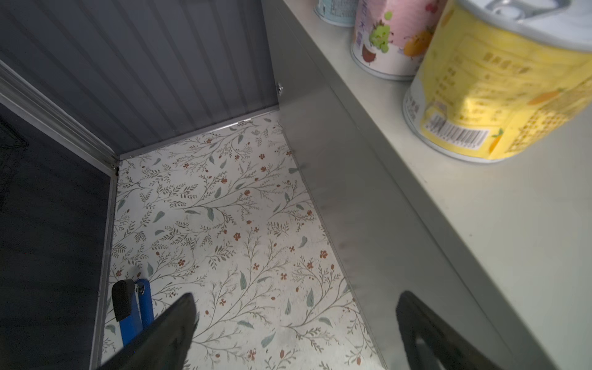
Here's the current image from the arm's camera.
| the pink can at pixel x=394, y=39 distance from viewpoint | 14cm |
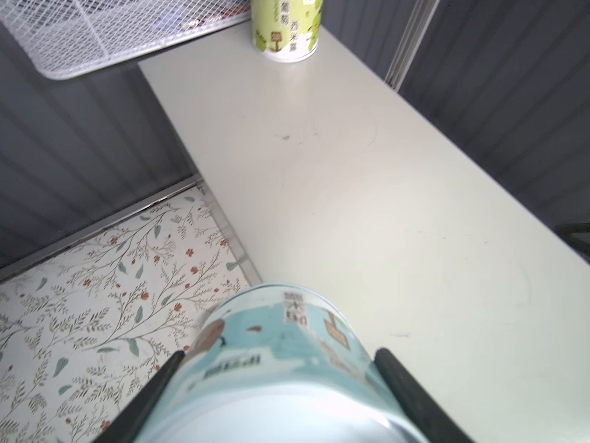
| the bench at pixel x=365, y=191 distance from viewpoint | 21cm |
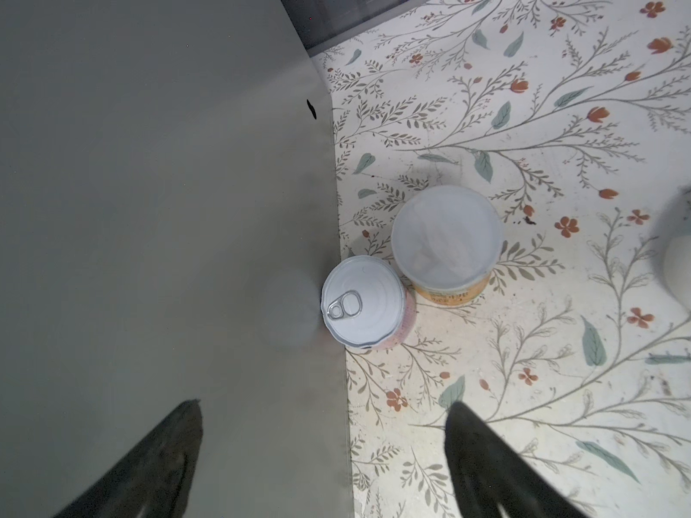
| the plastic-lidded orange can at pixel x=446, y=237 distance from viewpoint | 22cm |
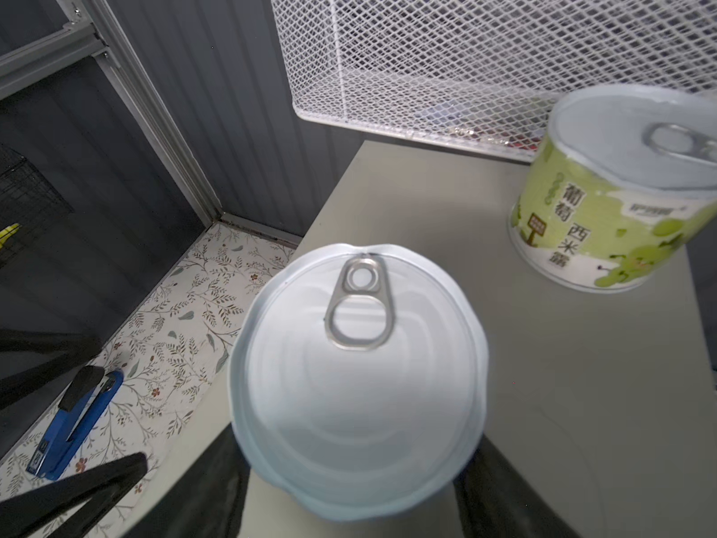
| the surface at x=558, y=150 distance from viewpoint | 13cm |
